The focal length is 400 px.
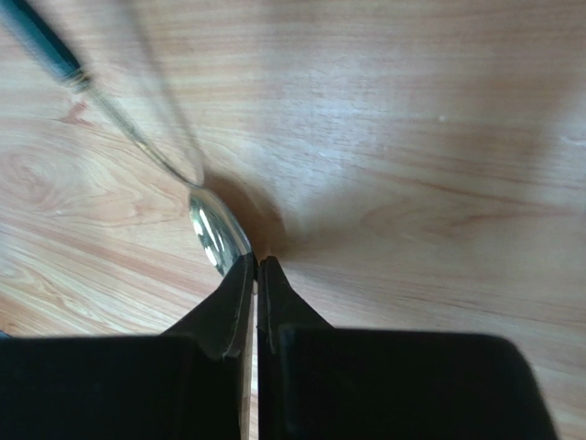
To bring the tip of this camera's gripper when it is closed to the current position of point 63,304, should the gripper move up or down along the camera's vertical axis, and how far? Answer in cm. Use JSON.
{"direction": "down", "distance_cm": 4.1}

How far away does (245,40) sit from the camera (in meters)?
0.123

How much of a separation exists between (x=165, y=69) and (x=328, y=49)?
0.209ft

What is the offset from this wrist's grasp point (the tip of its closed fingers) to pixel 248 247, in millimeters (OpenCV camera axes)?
(-2, -6, 5)

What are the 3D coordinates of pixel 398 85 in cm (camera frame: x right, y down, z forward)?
(2.9, -3.7, 11.0)

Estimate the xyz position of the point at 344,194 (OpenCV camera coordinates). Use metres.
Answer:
(0.017, -0.008, 0.131)

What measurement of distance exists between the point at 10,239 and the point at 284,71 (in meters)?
0.241

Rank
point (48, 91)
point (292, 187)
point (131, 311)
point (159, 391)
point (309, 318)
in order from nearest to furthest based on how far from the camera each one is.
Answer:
1. point (159, 391)
2. point (309, 318)
3. point (292, 187)
4. point (48, 91)
5. point (131, 311)

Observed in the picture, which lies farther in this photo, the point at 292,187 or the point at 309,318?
the point at 292,187

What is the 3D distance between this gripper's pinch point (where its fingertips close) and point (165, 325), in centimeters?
9.1

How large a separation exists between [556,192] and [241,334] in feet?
0.283

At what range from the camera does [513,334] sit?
125 mm

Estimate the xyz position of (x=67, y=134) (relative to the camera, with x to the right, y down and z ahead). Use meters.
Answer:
(-0.110, -0.042, 0.181)

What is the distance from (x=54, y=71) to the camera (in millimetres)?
167

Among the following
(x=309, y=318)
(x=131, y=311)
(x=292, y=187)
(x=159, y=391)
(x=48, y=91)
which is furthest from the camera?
(x=131, y=311)

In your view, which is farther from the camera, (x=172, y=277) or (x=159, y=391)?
(x=172, y=277)

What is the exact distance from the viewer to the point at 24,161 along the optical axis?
0.682 ft

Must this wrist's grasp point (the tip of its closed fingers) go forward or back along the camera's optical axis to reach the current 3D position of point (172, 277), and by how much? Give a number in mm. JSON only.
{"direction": "forward", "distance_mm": 40}

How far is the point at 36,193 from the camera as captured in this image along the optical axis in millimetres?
215

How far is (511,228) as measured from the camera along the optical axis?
11.3cm

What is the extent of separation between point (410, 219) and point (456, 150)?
0.080ft

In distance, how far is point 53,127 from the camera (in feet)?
0.604

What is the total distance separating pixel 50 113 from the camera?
180mm

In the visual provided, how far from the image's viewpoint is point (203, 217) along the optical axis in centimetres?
15.8

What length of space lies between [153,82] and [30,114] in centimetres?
9.0

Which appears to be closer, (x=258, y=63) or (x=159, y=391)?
(x=159, y=391)
